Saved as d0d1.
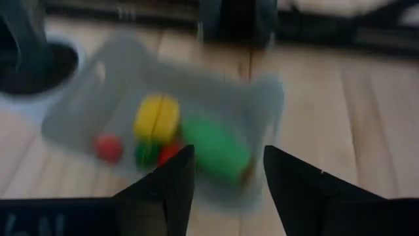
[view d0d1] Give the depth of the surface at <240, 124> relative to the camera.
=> 27.3 cm
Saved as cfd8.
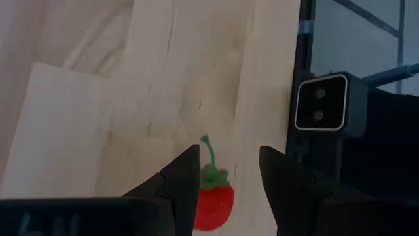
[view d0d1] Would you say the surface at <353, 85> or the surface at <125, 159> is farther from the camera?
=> the surface at <353, 85>
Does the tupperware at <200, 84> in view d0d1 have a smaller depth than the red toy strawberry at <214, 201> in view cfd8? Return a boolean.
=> false
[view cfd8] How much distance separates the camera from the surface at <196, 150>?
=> 10.0 cm
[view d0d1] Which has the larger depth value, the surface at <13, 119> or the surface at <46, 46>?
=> the surface at <13, 119>
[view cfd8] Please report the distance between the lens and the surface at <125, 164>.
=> 14.4 cm
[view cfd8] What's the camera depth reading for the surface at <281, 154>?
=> 9.3 cm
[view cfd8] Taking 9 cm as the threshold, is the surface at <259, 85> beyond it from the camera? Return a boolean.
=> true
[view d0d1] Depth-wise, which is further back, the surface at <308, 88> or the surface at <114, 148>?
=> the surface at <308, 88>
